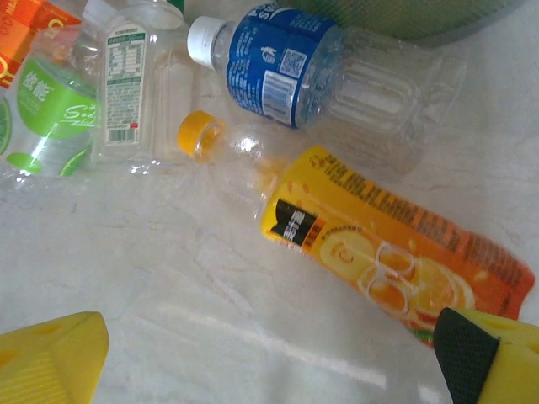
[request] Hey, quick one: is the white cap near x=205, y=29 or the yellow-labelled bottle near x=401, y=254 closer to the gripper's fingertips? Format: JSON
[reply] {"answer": "yellow-labelled bottle"}
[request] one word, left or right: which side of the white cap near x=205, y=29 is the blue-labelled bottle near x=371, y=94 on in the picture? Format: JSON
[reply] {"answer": "right"}
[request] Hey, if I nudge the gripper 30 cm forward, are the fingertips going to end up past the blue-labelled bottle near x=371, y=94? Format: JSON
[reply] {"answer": true}
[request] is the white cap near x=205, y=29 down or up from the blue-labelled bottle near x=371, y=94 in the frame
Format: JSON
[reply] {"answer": "up"}
